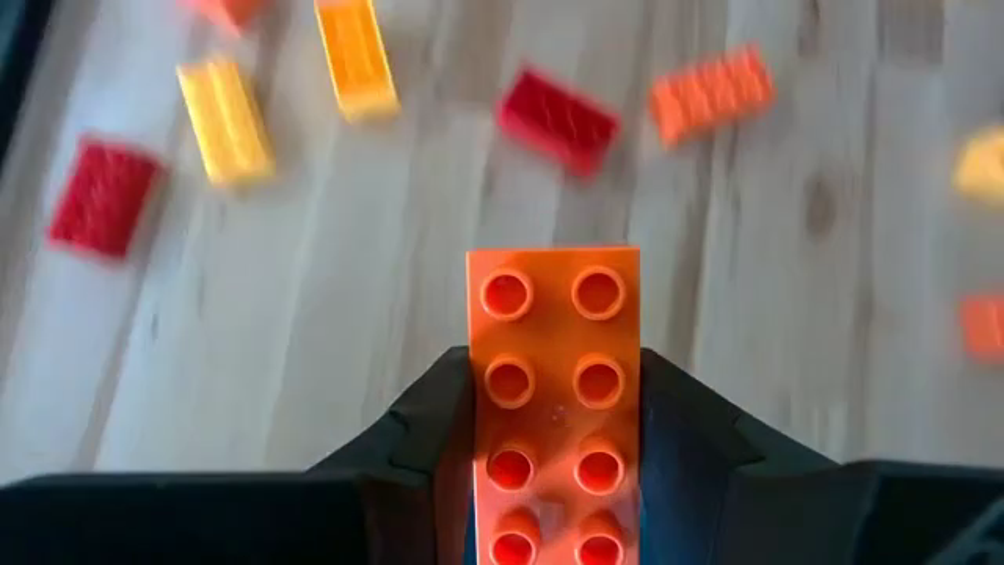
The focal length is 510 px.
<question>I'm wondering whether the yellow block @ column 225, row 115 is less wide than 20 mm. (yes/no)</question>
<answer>No</answer>
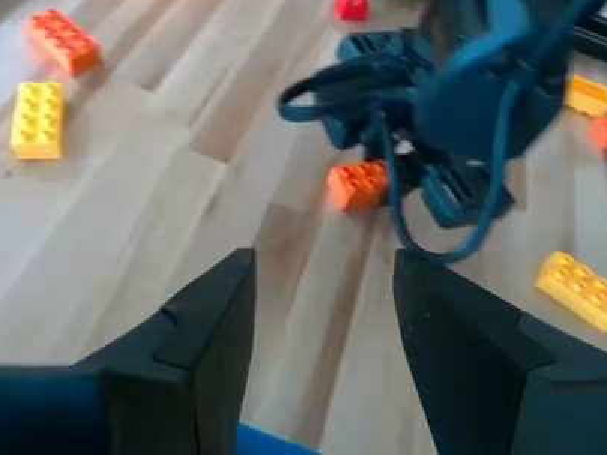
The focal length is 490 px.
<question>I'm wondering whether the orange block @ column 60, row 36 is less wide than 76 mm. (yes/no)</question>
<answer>Yes</answer>
